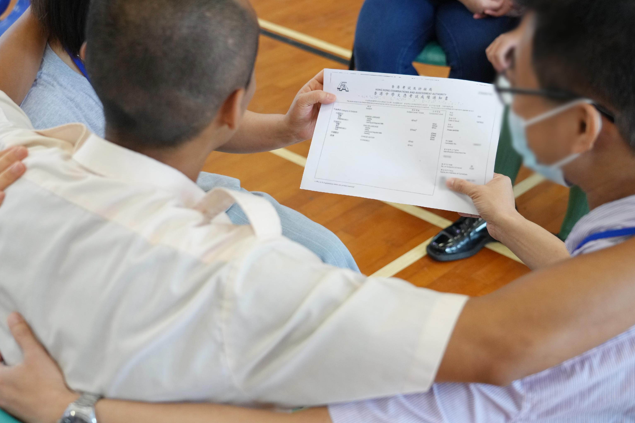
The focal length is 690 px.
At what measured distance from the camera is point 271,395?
2.50 feet

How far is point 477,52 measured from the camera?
243 cm

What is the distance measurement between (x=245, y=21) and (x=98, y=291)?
405 millimetres

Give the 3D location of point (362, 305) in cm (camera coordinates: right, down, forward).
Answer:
(5, 10, 72)

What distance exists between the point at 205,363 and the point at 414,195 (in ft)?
2.31

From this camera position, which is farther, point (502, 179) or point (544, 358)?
point (502, 179)

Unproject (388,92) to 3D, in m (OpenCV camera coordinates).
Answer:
(0.15, -0.25, 1.42)

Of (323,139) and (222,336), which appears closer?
(222,336)

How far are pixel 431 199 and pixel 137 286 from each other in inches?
28.6

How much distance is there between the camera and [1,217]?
34.0 inches

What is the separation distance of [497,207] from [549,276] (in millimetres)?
531

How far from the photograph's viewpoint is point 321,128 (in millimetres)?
1440

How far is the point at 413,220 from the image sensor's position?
2.65 meters

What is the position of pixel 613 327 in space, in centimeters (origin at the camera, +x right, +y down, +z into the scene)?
(32, 12, 74)

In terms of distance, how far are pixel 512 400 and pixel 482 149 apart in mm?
665

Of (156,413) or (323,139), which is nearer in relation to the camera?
(156,413)

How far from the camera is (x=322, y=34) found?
3.97 meters

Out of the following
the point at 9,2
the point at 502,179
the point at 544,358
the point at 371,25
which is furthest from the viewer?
the point at 9,2

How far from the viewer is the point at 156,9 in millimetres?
857

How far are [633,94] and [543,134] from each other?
117 mm

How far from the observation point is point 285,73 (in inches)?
140

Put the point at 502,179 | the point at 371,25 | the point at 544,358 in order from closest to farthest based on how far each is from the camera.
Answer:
the point at 544,358, the point at 502,179, the point at 371,25

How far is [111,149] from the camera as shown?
0.87 m
